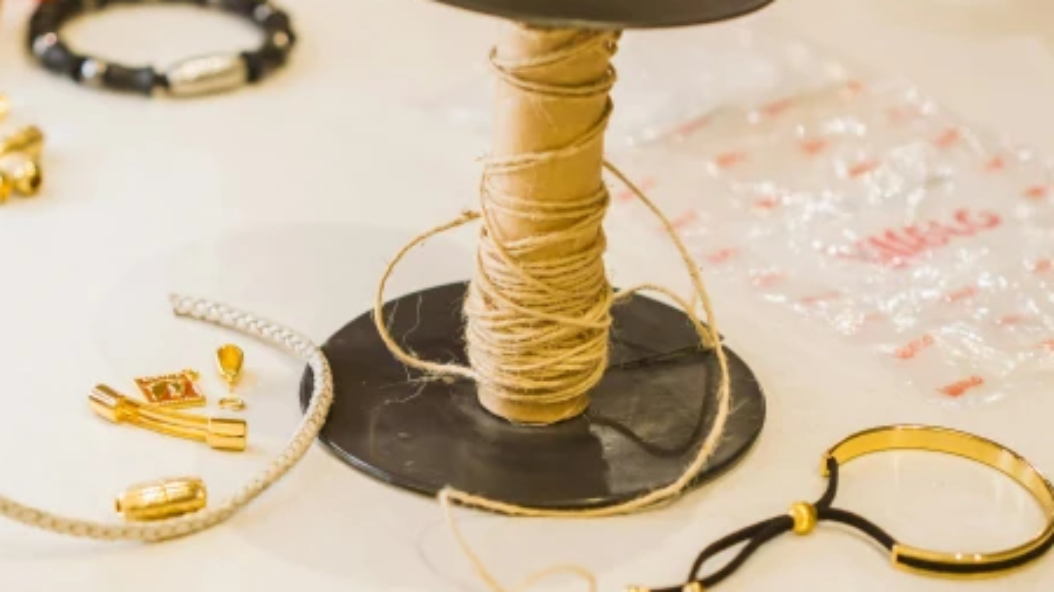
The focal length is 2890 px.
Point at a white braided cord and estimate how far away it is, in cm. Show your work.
Location: (228, 504)
Edge pixels: (26, 527), (326, 363)
Size in pixels = √((326 − 26)² + (527 − 363)²) = 342 px
True size ≈ 7.9 cm
Distance from the camera = focal length × true size ÷ size in pixels = 2890 × 7.9 ÷ 342 = 66.8 cm
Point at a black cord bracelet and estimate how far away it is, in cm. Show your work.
Location: (867, 527)
Edge pixels: (628, 588), (1041, 476)
Size in pixels = √((1041 − 628)² + (588 − 476)²) = 428 px
True size ≈ 9.5 cm
Distance from the camera = focal length × true size ÷ size in pixels = 2890 × 9.5 ÷ 428 = 64.1 cm
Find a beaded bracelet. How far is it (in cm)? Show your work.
Location: (146, 73)
Edge pixels: (26, 29), (293, 43)
Size in pixels = √((293 − 26)² + (43 − 29)²) = 267 px
True size ≈ 7.6 cm
Distance from the camera = focal length × true size ÷ size in pixels = 2890 × 7.6 ÷ 267 = 82.3 cm
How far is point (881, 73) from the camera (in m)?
0.831
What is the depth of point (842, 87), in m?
0.822
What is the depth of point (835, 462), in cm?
65.4
